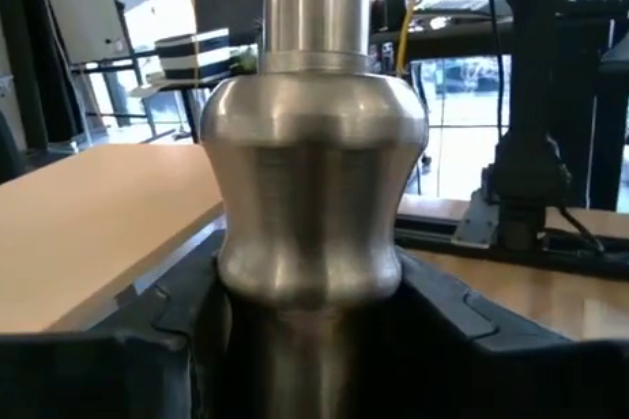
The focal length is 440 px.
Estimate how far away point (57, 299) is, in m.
0.576
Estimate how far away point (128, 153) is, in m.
1.215
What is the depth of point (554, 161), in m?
0.528
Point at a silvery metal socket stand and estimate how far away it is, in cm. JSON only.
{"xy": [316, 125], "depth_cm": 6.8}
